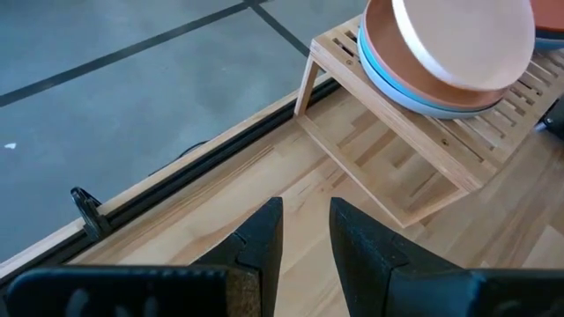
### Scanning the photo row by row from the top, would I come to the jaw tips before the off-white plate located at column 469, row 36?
no

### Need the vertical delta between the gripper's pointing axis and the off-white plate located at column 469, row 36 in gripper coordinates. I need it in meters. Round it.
0.08 up

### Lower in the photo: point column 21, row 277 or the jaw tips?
point column 21, row 277

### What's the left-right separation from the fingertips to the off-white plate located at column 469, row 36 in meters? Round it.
0.17 right

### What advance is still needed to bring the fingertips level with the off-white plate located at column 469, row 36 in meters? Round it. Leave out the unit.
0.21

